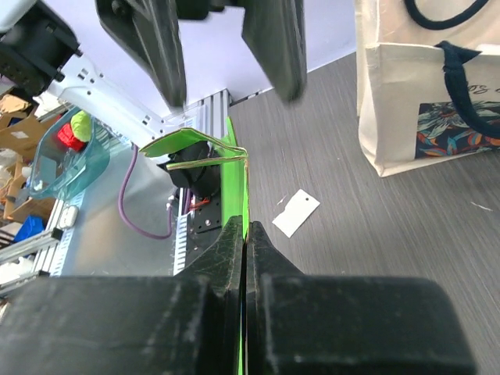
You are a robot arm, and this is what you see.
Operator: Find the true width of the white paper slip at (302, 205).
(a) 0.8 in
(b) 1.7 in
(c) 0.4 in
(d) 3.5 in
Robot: b
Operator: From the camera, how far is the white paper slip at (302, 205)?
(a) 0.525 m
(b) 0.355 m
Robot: a
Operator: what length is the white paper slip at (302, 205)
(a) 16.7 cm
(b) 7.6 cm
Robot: b
